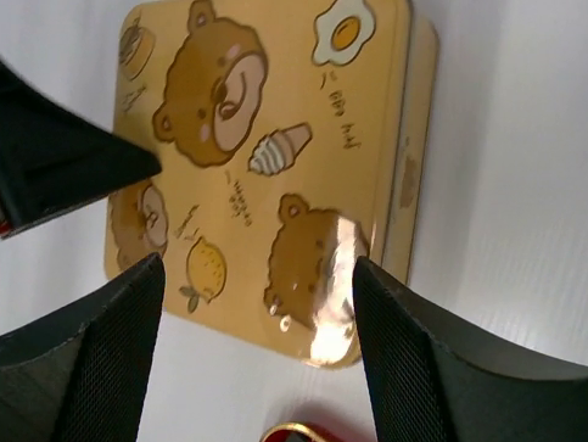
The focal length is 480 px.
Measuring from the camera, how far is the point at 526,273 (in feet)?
0.77

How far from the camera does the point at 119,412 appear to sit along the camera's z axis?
10.5cm

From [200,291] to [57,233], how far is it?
234 millimetres

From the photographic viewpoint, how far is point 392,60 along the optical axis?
0.20 meters

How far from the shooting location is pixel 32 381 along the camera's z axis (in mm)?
66

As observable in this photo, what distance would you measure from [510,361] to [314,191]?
151 mm

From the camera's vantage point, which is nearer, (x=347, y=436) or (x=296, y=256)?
(x=296, y=256)

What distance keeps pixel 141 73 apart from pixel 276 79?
0.10 meters

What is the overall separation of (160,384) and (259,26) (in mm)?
273

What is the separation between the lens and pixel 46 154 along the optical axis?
0.22 meters

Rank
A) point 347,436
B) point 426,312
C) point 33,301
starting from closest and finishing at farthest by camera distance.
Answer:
point 426,312
point 347,436
point 33,301

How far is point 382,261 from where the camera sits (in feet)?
0.71

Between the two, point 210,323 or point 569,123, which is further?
point 210,323

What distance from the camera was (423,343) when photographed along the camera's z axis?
0.09m

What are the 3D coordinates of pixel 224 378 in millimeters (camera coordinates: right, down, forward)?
(-49, 109, 332)

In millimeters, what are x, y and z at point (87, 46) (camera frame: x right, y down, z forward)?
(-176, -148, 390)

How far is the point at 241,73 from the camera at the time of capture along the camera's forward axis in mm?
238

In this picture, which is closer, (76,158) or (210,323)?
(76,158)

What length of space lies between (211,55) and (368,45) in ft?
0.29

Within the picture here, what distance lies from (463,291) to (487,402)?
0.20 m

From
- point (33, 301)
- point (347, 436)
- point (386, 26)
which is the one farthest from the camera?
point (33, 301)

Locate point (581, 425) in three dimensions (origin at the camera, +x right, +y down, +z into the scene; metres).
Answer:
(0.029, 0.021, 0.051)

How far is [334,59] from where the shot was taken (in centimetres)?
21.3
